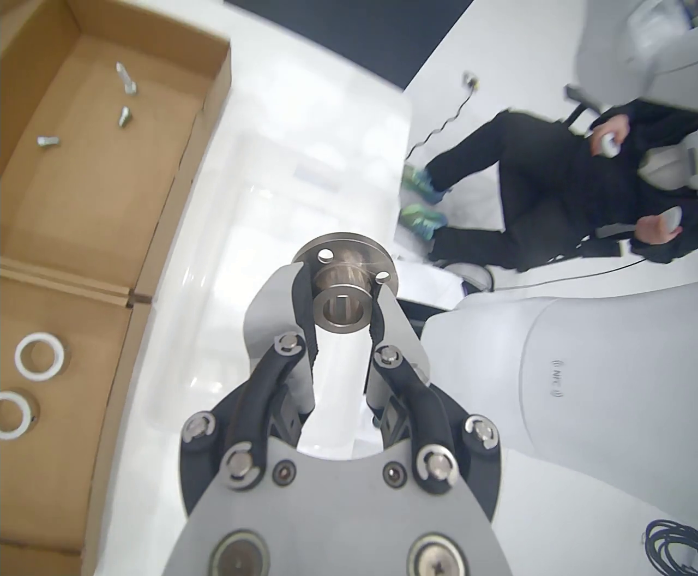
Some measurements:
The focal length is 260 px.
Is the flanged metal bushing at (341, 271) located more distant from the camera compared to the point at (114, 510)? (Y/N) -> N.
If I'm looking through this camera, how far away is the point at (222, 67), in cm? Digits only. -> 30.0
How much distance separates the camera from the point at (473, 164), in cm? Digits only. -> 104.2
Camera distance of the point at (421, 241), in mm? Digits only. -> 1263
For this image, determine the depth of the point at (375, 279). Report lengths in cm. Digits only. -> 12.4
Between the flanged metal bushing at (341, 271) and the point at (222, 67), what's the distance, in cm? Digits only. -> 34.6
